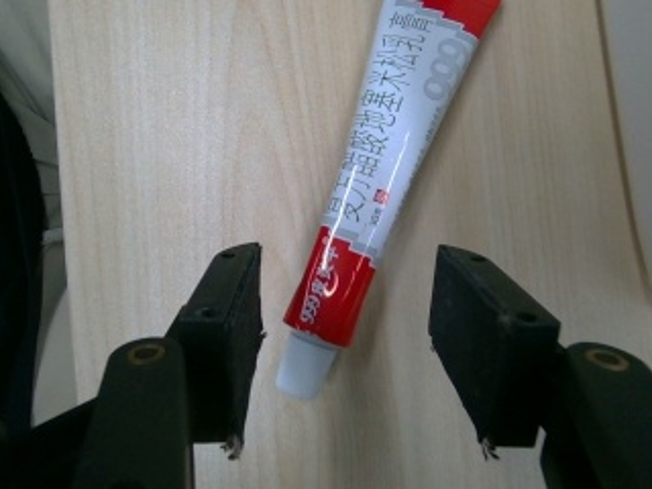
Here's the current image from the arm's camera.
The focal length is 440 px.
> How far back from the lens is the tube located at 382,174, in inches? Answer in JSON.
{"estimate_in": 4.9}
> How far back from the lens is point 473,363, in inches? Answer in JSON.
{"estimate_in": 3.1}
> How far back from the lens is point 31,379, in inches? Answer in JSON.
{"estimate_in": 8.9}
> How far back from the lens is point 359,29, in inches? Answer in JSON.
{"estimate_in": 5.7}
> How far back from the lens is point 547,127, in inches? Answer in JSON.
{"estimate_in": 5.6}
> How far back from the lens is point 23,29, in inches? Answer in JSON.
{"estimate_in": 9.1}
